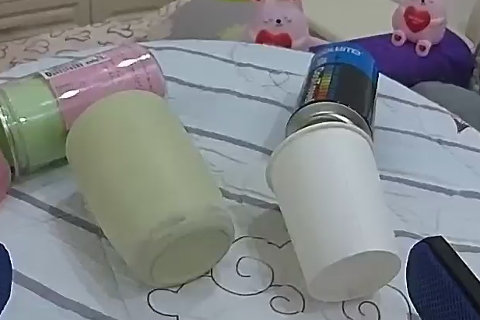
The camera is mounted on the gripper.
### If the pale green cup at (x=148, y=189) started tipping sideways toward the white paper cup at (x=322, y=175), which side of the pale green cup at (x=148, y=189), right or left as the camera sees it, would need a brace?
right

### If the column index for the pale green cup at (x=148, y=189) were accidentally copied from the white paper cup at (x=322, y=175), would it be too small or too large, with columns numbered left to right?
too large

